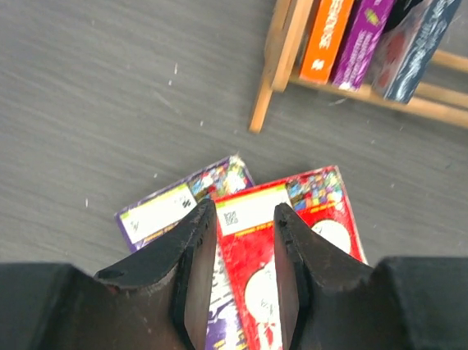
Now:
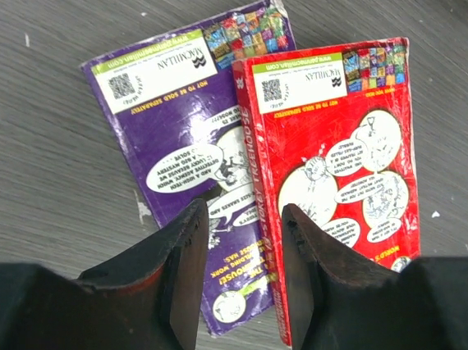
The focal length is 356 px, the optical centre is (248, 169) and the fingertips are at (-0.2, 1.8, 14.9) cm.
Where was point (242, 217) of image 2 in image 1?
[224, 311]
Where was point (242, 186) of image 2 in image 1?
[223, 287]
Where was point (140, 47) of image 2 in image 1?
[149, 199]
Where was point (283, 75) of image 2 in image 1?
[239, 206]
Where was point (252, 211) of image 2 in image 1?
[232, 306]
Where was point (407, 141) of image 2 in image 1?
[354, 241]
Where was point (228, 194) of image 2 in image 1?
[213, 294]
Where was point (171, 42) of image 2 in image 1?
[167, 193]
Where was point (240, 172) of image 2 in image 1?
[221, 276]
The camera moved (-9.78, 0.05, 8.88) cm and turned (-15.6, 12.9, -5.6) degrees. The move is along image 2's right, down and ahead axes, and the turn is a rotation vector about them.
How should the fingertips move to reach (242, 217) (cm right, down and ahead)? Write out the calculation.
Same point in image 1: (224, 311)
Lens distortion: small
Without the rotation = (224, 311) rotated by (15.6, -12.9, 5.6) degrees = (136, 204)
Disparity in x = 136 - 242 = -106 px
Pixels from centre = 136 - 248 = -112 px
Depth = (focal length * move right - pixels from centre * move ahead) / disparity = (356 * (-9.78) - (-112) * 8.88) / (-106) = (-3481.68 - (-994.56)) / (-106) = -2487.12 / (-106) = 23.5 cm
Right of the camera = (x - centre x) * depth / focal length = (242 - 248) * 23.5 / 356 = -0.4 cm
Down from the camera = (y - centre y) * depth / focal length = (217 - 169) * 23.5 / 356 = 3.2 cm
Offset = (right, down, depth) - fingertips = (-0.4, 3.2, 23.5) - (-0.2, 1.8, 14.9) = (-0.2, 1.4, 8.6) cm
Between the fingers? no
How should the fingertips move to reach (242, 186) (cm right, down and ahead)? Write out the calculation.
Same point in image 1: (223, 287)
Lens distortion: small
Without the rotation = (223, 287) rotated by (15.6, -12.9, 5.6) degrees = (136, 182)
Disparity in x = 136 - 242 = -106 px
Pixels from centre = 136 - 248 = -112 px
Depth = (focal length * move right - pixels from centre * move ahead) / disparity = (356 * (-9.78) - (-112) * 8.88) / (-106) = (-3481.68 - (-994.56)) / (-106) = -2487.12 / (-106) = 23.5 cm
Right of the camera = (x - centre x) * depth / focal length = (242 - 248) * 23.5 / 356 = -0.4 cm
Down from the camera = (y - centre y) * depth / focal length = (186 - 169) * 23.5 / 356 = 1.1 cm
Offset = (right, down, depth) - fingertips = (-0.4, 1.1, 23.5) - (-0.2, 1.8, 14.9) = (-0.2, -0.7, 8.6) cm
Between the fingers? no
